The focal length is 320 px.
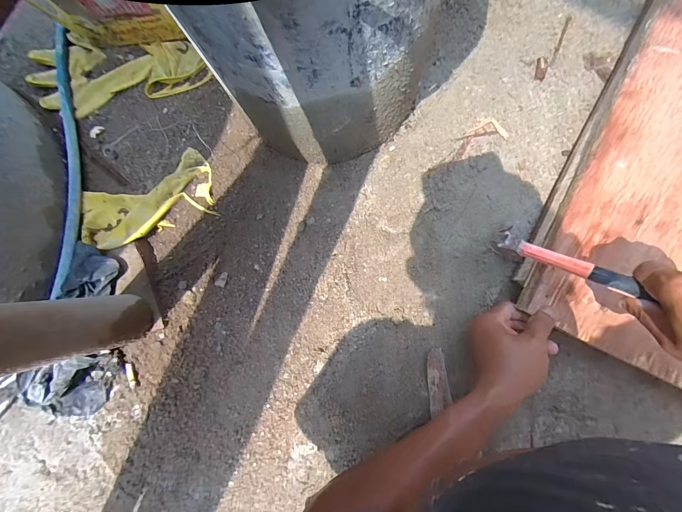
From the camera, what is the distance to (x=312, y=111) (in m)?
0.342

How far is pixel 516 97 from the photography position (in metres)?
0.467

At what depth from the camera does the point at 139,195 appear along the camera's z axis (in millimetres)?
475

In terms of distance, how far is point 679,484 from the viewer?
0.375 ft

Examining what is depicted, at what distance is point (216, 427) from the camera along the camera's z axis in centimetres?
44.6

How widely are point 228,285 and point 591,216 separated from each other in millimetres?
478

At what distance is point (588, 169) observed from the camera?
0.397m

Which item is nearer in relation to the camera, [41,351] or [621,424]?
[41,351]

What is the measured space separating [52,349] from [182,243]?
200mm

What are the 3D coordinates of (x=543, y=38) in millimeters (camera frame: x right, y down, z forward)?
(293, -315, 470)

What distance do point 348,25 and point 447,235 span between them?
29.5 centimetres

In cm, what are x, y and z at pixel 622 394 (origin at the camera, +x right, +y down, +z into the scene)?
(36.6, 18.0, 42.2)

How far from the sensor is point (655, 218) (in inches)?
15.32

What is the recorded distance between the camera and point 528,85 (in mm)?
466

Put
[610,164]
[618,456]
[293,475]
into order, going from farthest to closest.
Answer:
1. [293,475]
2. [610,164]
3. [618,456]

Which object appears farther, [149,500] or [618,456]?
[149,500]

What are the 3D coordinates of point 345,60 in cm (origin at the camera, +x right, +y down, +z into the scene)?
(0.4, -16.6, 27.6)

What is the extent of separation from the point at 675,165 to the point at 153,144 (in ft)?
2.314

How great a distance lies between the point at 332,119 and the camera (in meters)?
0.360

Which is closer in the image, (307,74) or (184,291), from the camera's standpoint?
(307,74)

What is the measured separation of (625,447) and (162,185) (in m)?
0.543

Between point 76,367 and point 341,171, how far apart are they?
1.454ft

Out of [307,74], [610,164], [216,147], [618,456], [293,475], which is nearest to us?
[618,456]
